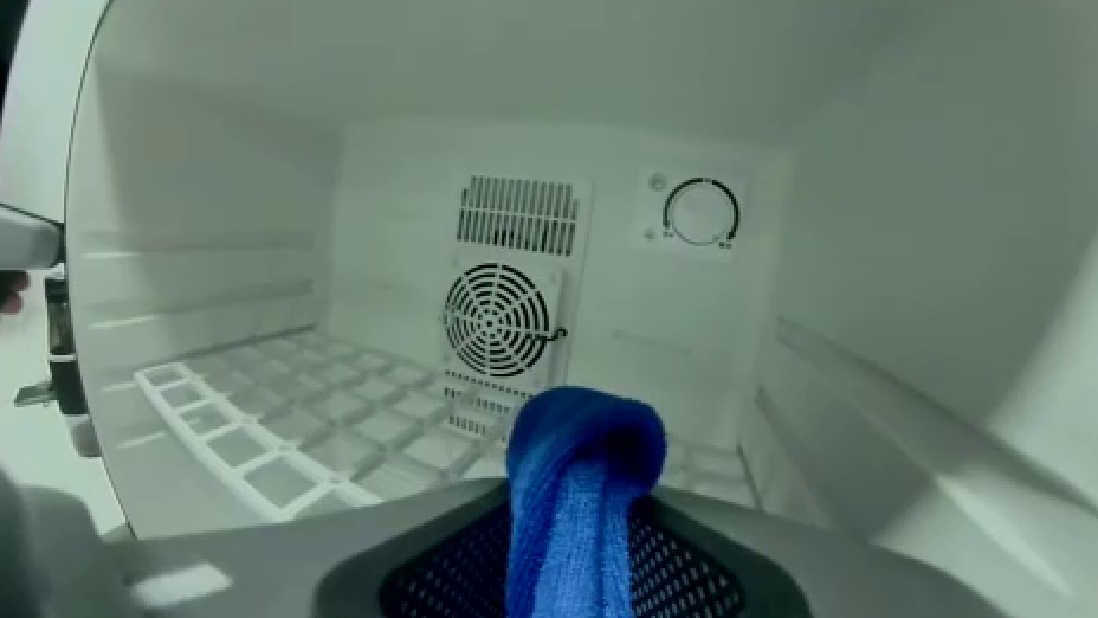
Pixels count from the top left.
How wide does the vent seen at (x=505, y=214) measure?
Best guess: 47 millimeters.
